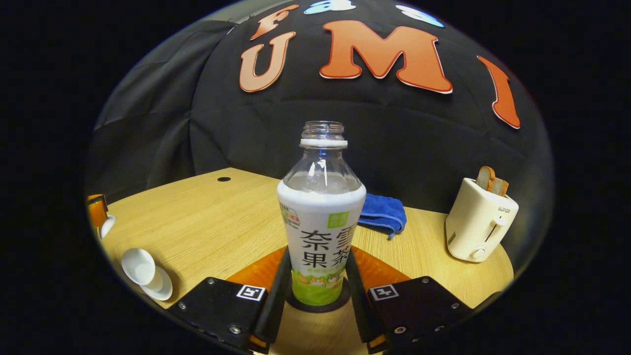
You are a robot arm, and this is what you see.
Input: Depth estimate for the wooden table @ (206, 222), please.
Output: Roughly 0.227m
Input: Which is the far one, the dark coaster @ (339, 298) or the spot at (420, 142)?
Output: The spot at (420, 142)
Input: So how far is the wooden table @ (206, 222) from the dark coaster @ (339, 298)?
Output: Roughly 0.254m
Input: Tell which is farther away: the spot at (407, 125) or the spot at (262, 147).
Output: The spot at (262, 147)
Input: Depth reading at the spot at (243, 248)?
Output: Roughly 0.183m
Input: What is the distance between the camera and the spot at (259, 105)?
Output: Roughly 0.421m
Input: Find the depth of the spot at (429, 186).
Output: Roughly 0.299m
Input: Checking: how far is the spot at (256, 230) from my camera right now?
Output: Roughly 0.230m
